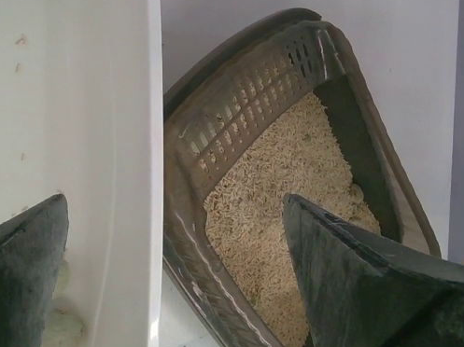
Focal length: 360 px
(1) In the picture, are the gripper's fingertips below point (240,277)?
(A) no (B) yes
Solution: A
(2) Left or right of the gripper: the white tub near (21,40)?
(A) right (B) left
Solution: B
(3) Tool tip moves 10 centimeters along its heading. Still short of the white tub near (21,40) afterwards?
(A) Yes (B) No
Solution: A
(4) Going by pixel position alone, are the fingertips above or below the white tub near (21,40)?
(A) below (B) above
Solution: A
